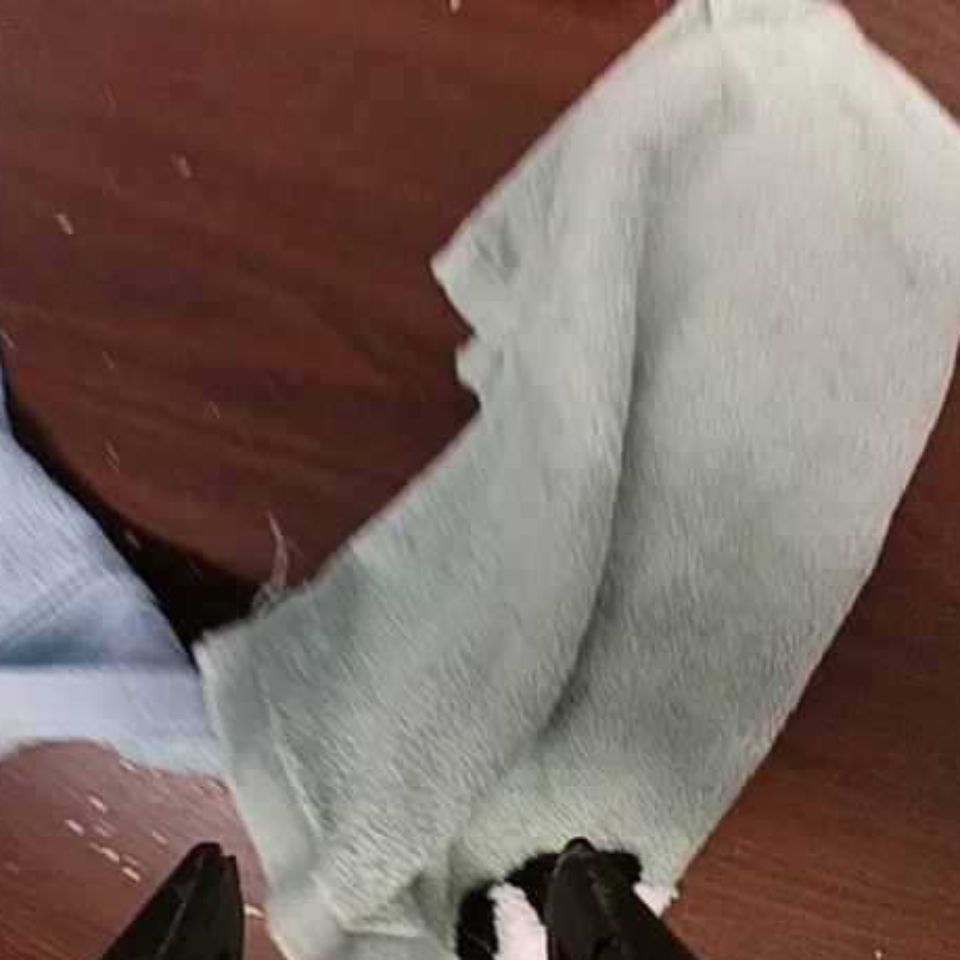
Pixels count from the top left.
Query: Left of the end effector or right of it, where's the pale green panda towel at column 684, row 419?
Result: Right
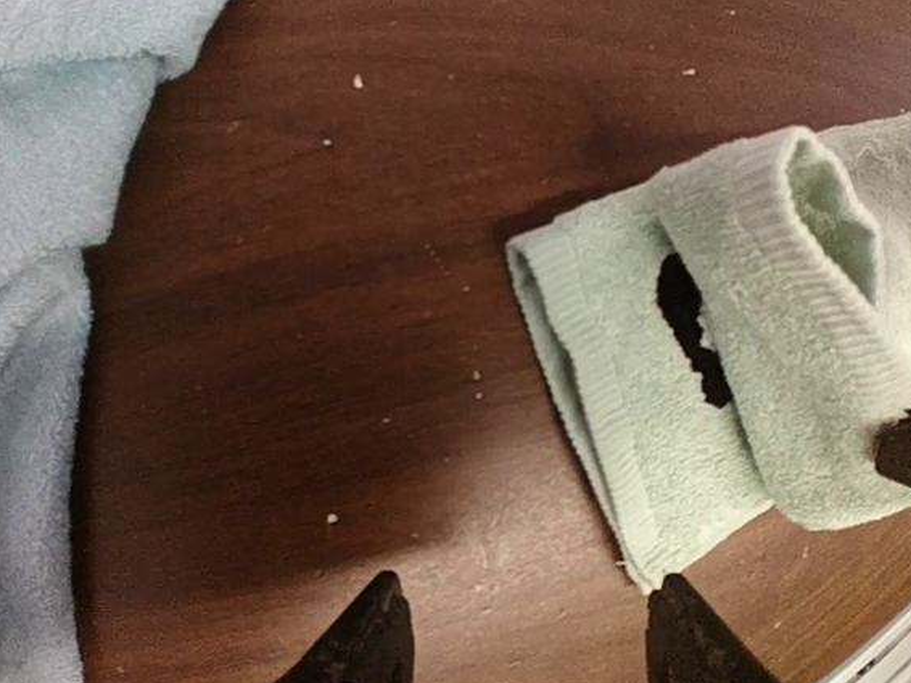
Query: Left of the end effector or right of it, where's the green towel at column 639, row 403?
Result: Right
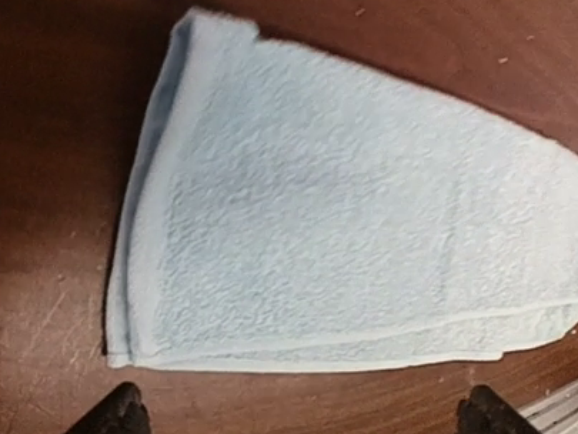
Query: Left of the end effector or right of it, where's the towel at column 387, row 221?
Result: Right
